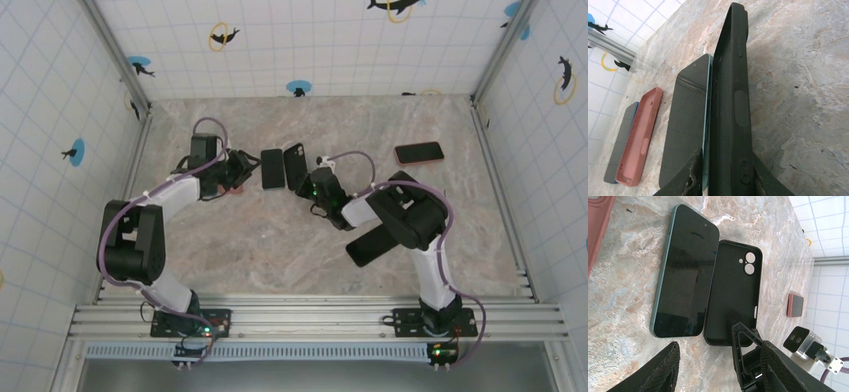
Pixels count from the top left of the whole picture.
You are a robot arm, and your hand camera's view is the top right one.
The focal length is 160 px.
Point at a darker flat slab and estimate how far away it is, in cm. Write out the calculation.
Location: (622, 138)
Edge pixels: (609, 183), (631, 105)
Apparent size = sqrt((631 - 609)^2 + (183 - 105)^2) = 81 px
Actual size: about 14.5 cm
Distance = focal length * actual size / apparent size = 160 * 14.5 / 81 = 28.6 cm
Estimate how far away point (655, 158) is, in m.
0.206
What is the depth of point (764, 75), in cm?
13.3
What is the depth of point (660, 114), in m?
0.243
